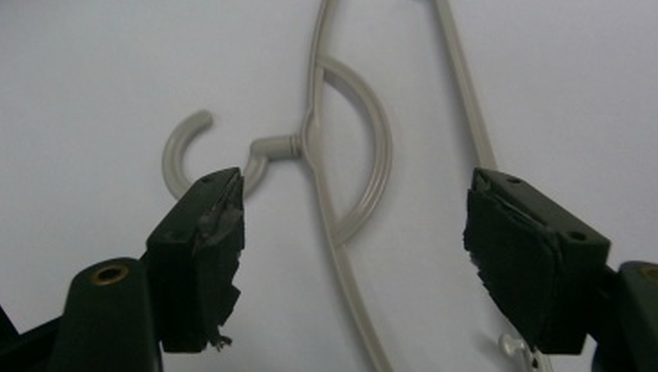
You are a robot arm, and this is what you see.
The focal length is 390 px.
the spot at (x=133, y=65)/the spot at (x=13, y=304) farther from lens	spot at (x=133, y=65)
camera range to the spot at (x=516, y=110) (millimeters)	240
direct distance the spot at (x=515, y=266)–the spot at (x=313, y=263) (millimeters)	141
camera-to-spot at (x=439, y=105) distance (millimeters)	243
camera depth of the spot at (x=515, y=266) (millimeters)	81
lens-to-spot at (x=313, y=263) distance (millimeters)	212
camera depth of the spot at (x=283, y=148) (millimeters)	225
